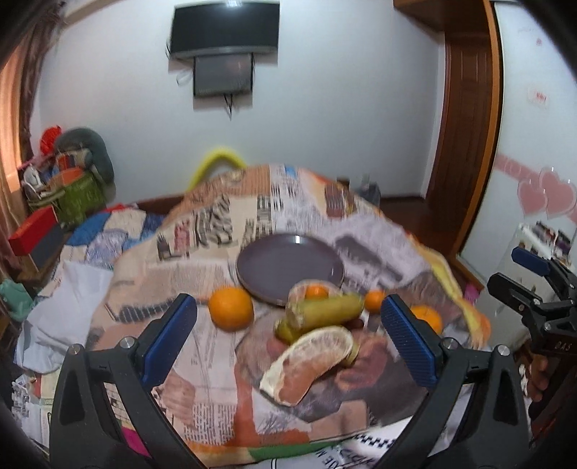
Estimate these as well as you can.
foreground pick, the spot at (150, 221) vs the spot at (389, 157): spot at (150, 221)
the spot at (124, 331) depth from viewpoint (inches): 10.2
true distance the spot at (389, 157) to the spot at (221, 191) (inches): 69.8
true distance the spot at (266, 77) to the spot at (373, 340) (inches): 63.4
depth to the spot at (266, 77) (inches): 49.8
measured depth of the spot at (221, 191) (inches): 27.7
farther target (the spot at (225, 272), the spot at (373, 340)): spot at (225, 272)
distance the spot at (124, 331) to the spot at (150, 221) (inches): 29.6
